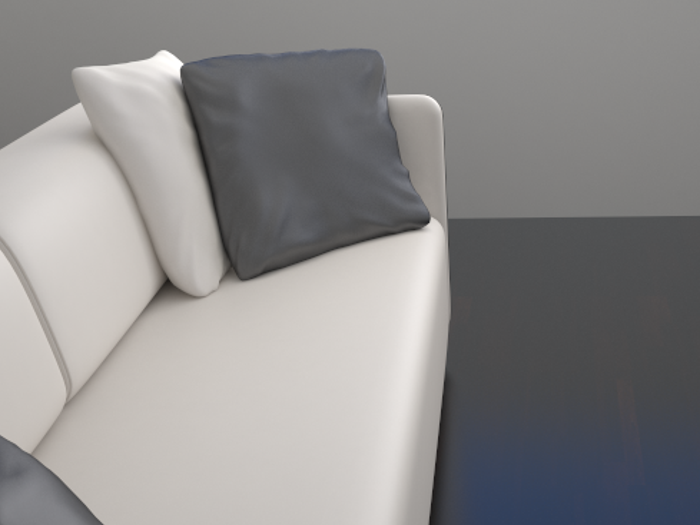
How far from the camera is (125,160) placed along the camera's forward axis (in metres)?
2.61

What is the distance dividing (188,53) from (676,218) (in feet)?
5.72

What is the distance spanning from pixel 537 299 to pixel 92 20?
6.10ft

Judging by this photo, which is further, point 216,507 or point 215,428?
point 215,428

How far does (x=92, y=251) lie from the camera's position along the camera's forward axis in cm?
237

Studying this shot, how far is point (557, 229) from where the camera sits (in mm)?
4167

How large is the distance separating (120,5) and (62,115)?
61.9 inches

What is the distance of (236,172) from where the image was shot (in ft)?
9.04

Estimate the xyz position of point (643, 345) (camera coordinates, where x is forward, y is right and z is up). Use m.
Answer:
(3.22, 0.73, -0.20)

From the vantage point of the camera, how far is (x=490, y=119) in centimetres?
422

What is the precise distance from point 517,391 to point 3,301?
1383mm

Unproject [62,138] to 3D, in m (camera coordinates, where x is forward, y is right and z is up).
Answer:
(2.59, -0.58, 0.25)

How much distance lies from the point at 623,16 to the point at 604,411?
164 cm

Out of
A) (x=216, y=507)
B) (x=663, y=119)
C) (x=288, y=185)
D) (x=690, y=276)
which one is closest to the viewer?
(x=216, y=507)

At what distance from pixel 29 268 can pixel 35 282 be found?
3cm

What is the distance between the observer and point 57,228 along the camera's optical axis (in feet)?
7.45

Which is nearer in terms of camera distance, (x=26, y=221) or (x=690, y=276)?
(x=26, y=221)

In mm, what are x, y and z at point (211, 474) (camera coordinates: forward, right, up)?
(1913, -196, -293)

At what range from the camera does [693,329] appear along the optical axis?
3298 millimetres

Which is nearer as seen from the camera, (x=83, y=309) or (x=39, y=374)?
(x=39, y=374)

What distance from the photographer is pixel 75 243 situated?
7.57 ft

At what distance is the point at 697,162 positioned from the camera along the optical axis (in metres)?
4.16

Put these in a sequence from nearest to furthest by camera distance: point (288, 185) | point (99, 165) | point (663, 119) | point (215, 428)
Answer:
point (215, 428) → point (99, 165) → point (288, 185) → point (663, 119)
